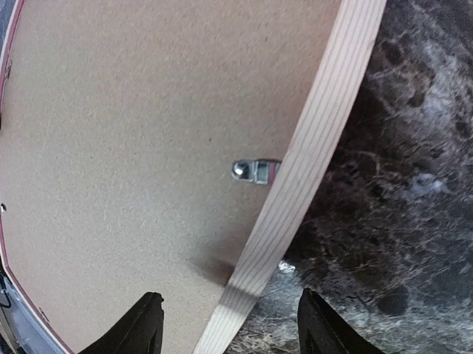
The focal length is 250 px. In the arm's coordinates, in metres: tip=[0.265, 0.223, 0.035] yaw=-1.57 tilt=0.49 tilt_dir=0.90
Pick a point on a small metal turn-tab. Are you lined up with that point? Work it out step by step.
Small metal turn-tab: pixel (255, 171)
Where the gripper would land: (247, 282)
Gap right in the image ≈ 0.002 m
Gap up in the image ≈ 0.053 m
Image right, in the arm's axes = (cos(yaw), sin(yaw)) = (cos(-1.57), sin(-1.57)) = (0.001, -1.000)
Image up, in the arm's axes = (-sin(yaw), cos(yaw)) = (1.000, 0.001)
Move = gap right × image right + gap up × image up = 0.002 × (0.001, -1.000) + 0.053 × (1.000, 0.001) = (0.053, -0.002) m
Goal = tip + move = (0.265, 0.223) + (0.053, -0.002) = (0.318, 0.221) m
Distance to move = √(0.053² + (-0.002)²) = 0.053 m
Lined up (within 0.02 m)? 0.053 ≥ 0.02, so no
